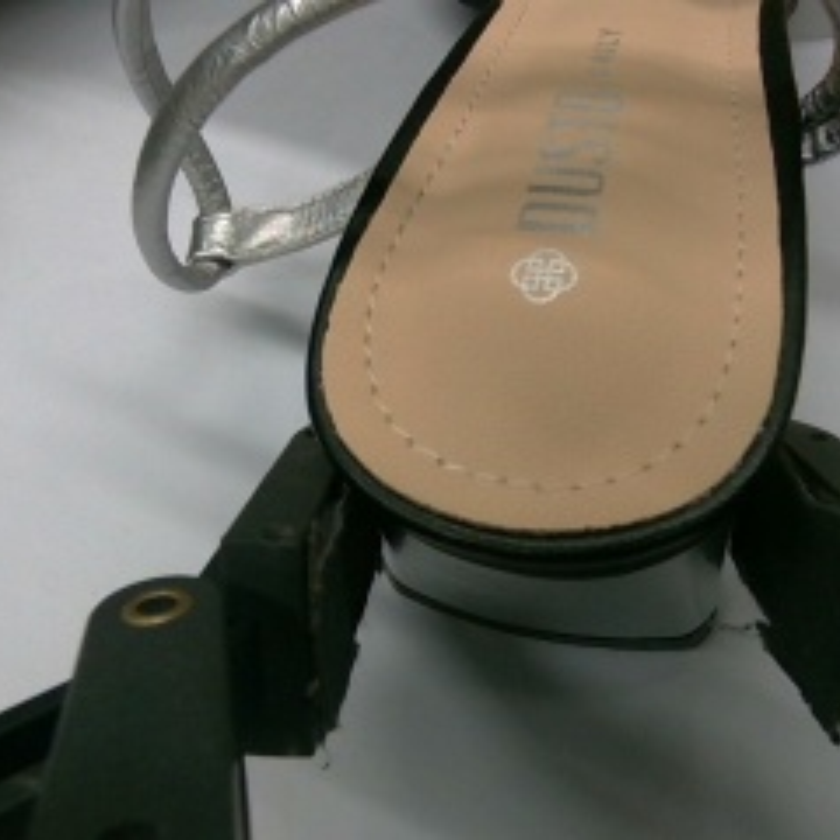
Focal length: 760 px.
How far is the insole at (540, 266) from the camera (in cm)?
8.7
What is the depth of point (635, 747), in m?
0.108
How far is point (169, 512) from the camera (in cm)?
13.0
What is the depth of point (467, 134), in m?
0.099
